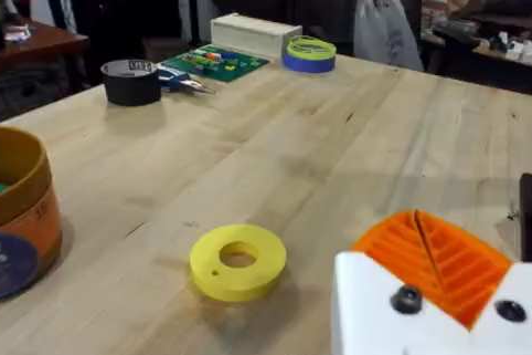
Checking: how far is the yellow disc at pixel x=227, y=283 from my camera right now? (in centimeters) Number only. 34.6
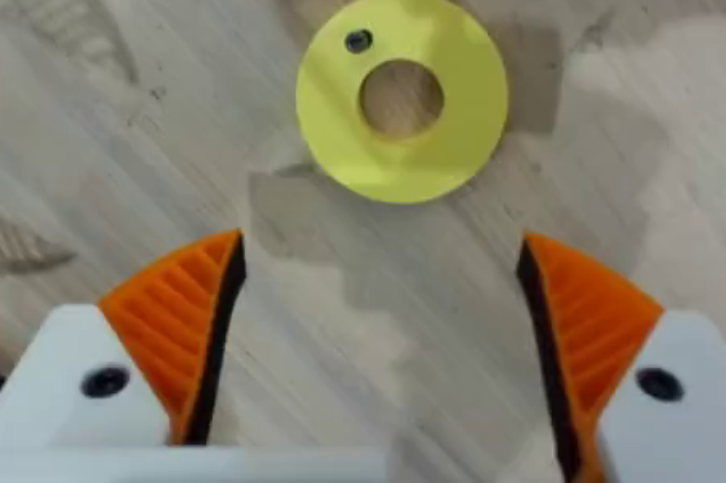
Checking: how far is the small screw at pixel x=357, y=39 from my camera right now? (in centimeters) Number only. 23.8
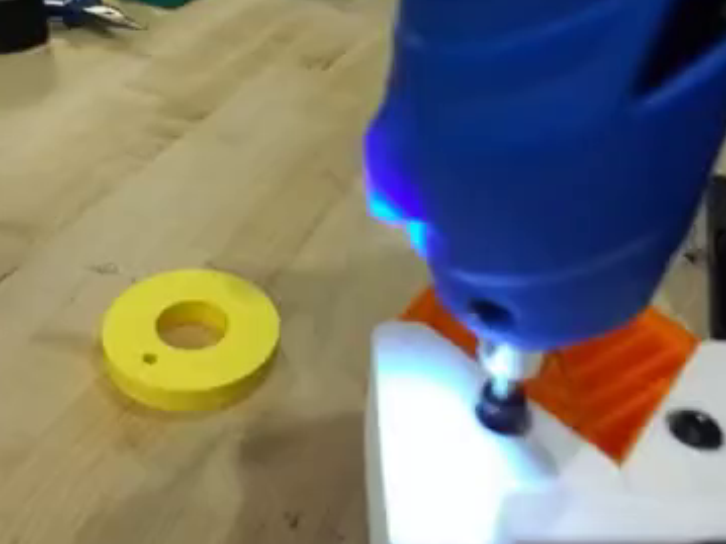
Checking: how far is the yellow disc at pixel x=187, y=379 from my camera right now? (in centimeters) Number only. 34.5
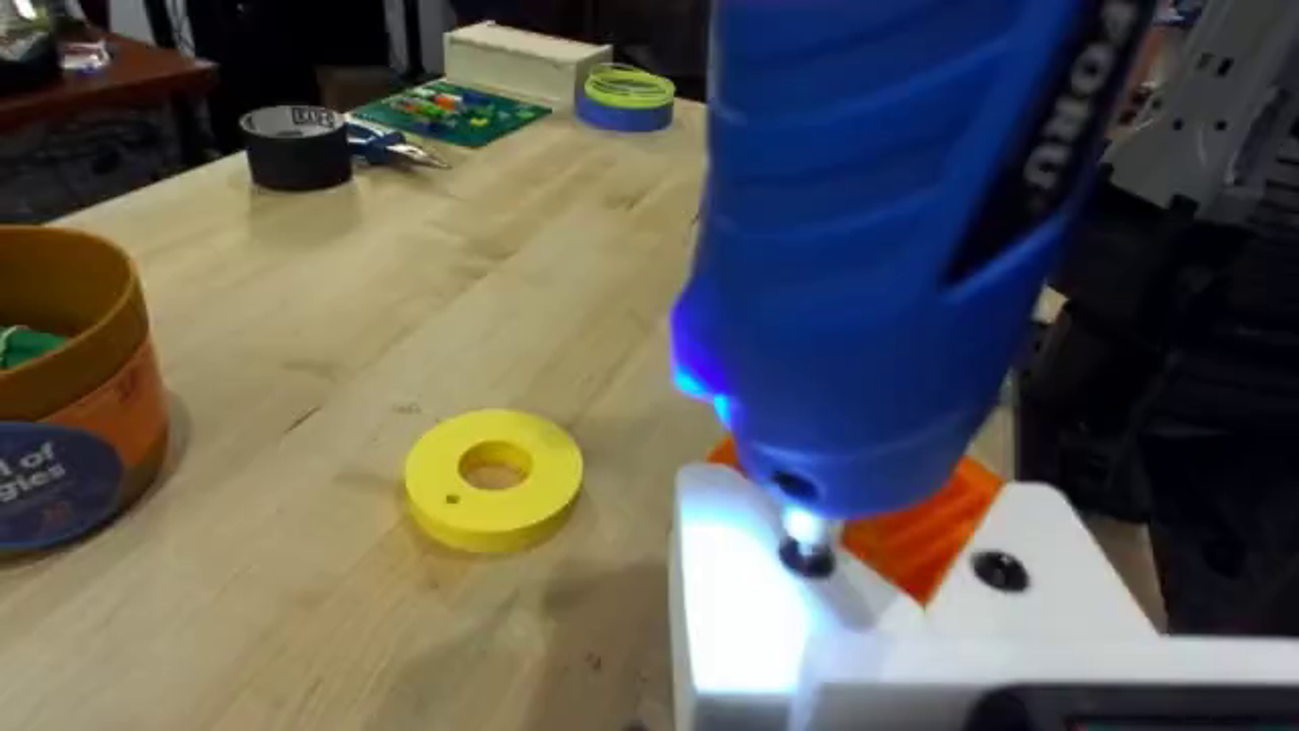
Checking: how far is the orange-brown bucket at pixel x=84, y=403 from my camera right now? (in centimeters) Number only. 29.9
